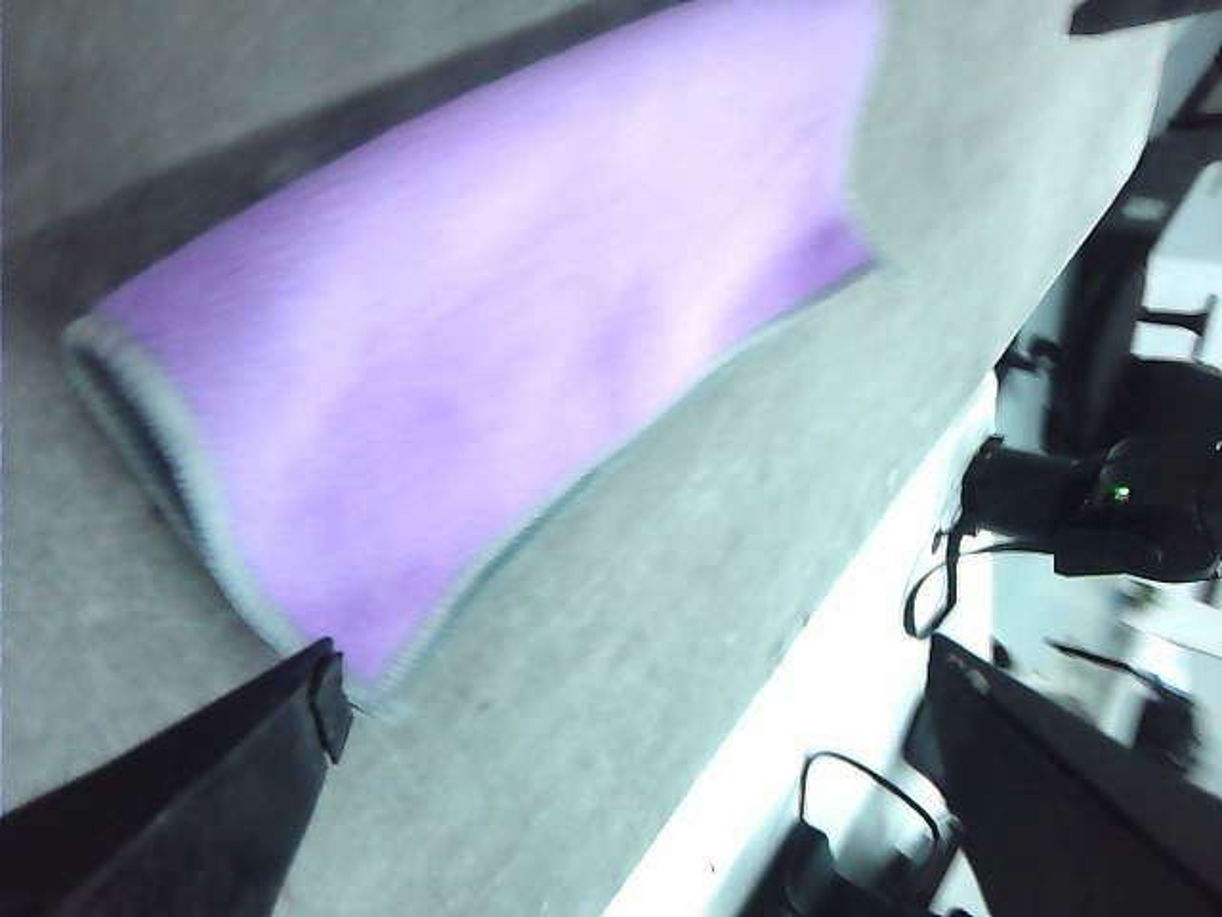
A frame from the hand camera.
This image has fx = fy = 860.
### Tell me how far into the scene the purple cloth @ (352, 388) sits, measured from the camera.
169mm

